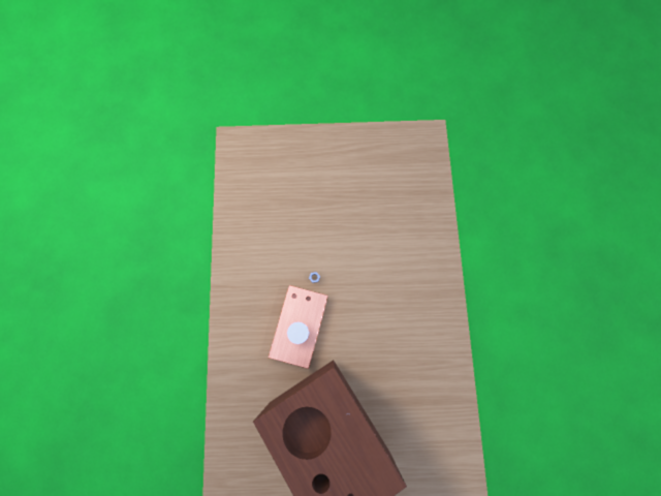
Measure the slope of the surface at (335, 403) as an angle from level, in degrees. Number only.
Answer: 0
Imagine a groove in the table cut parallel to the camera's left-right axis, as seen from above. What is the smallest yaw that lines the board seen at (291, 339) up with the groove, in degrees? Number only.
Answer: 75
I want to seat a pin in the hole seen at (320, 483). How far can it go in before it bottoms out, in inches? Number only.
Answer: 1
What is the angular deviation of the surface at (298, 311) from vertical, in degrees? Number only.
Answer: 90
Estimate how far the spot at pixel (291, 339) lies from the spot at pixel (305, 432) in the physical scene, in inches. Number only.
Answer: 3
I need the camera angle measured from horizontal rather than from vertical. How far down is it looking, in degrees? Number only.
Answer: 77
